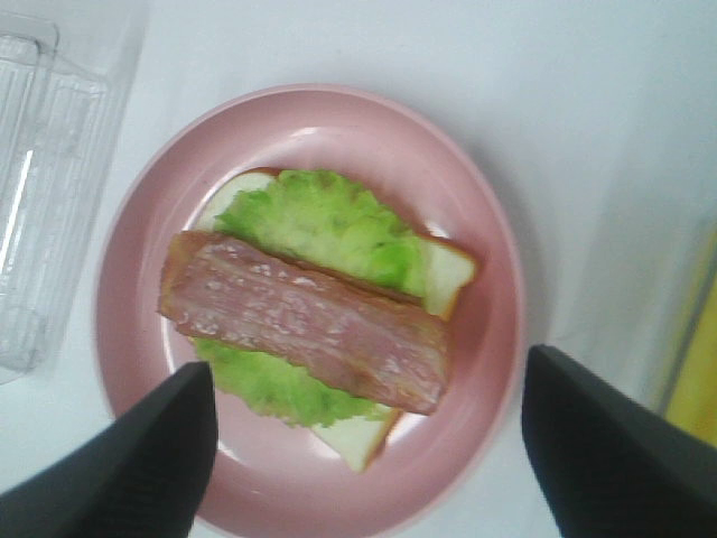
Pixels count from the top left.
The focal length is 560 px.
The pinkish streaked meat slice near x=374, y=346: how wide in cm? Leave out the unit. 4.3
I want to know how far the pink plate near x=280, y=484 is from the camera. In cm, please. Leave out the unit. 27.1
